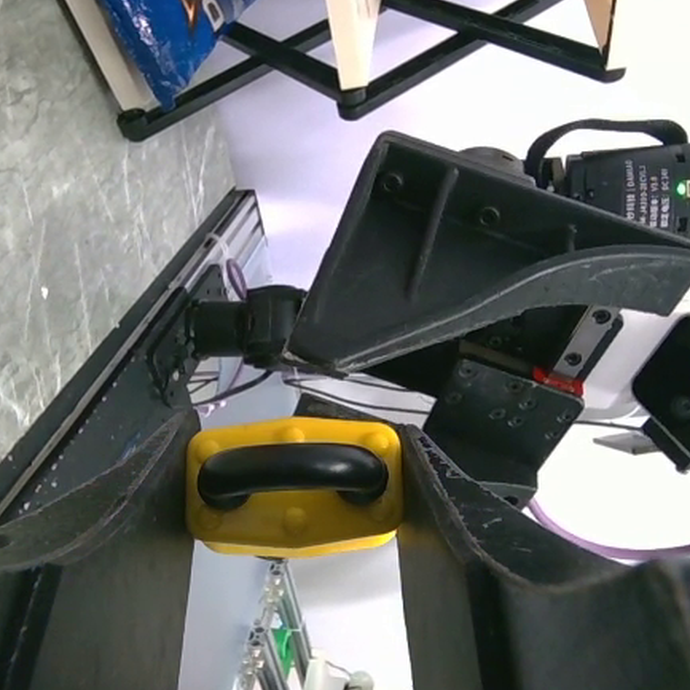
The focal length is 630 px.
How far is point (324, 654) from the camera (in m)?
1.24
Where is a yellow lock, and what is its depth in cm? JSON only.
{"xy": [308, 521], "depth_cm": 12.4}
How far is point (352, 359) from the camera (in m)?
0.14
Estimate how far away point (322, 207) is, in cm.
90.3
